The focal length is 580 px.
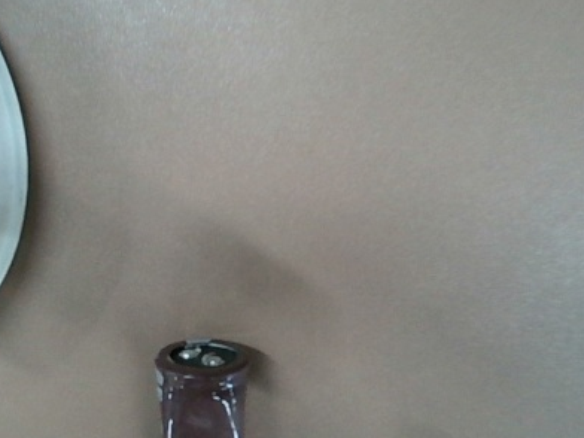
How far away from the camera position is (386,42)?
0.570 feet

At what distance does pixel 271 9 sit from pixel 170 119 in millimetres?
44

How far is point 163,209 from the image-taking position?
0.18 metres

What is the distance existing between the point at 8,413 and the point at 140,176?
0.338 ft

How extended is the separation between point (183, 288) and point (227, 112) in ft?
0.19

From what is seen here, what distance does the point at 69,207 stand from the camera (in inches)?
7.31

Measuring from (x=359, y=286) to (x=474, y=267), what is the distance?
0.04 meters

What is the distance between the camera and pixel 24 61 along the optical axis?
17.9cm

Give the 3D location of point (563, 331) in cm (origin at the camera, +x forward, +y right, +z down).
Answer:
(18.4, 8.4, 3.5)

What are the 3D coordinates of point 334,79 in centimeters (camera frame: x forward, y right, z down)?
(17.6, 1.2, -4.1)

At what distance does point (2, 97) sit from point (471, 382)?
173mm

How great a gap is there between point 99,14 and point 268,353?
12.0cm

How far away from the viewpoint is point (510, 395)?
188mm

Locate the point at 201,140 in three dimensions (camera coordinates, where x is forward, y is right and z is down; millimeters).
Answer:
(180, -28, -24)

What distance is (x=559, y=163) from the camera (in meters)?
0.18

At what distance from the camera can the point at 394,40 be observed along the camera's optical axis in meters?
0.17

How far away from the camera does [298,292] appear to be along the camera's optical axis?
18.6cm

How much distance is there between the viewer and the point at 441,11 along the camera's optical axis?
172 millimetres
